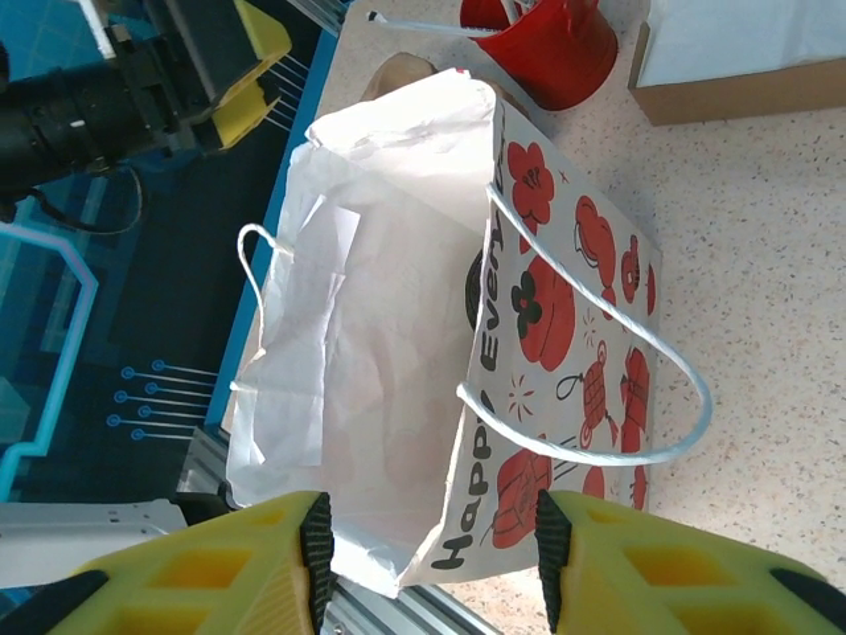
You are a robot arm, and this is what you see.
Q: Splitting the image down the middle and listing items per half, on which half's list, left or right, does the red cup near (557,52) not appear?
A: left
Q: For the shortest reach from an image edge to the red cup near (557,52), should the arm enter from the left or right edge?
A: right
